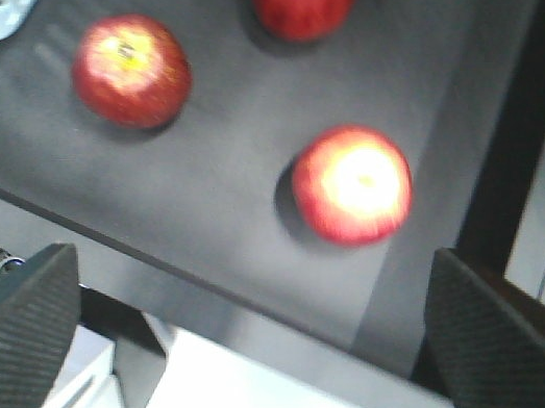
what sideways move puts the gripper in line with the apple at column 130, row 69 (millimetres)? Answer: left 75mm
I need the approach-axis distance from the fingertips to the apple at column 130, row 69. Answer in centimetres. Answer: 20.0cm
